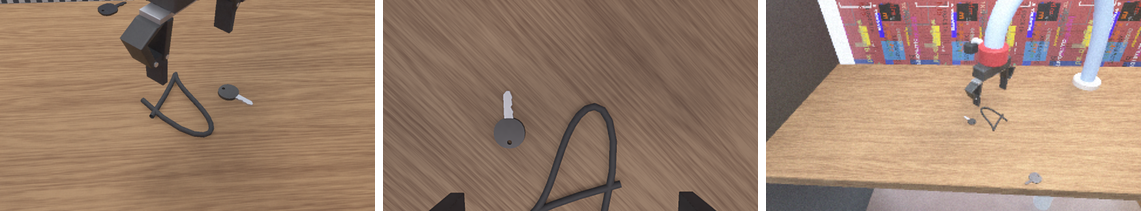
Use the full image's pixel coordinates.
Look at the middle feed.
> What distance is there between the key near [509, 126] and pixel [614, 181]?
around 9.8 cm
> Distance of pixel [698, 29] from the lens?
around 19.1 cm
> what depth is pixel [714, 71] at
around 19.5 cm
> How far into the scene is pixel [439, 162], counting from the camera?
around 20.2 cm
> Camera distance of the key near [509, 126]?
around 19.5 cm
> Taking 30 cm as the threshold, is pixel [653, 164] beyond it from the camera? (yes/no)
no
